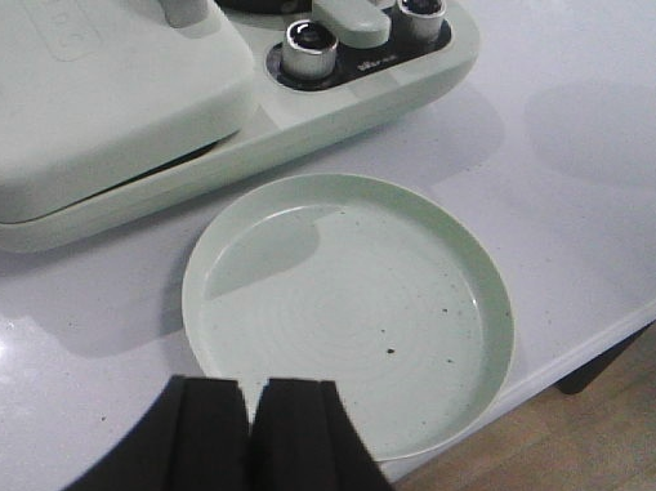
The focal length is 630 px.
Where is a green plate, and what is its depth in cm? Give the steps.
Location: (339, 277)
Endpoints: (196, 245), (507, 371)
Span in the image = √((507 - 196)² + (371 - 245)²) = 336 px
Actual span ≈ 18.4 cm
Distance = focal length × actual span / span in the image = 630 × 18.4 / 336 = 34.5 cm
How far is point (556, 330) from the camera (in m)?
0.374
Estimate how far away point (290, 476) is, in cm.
8.4
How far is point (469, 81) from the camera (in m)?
0.488
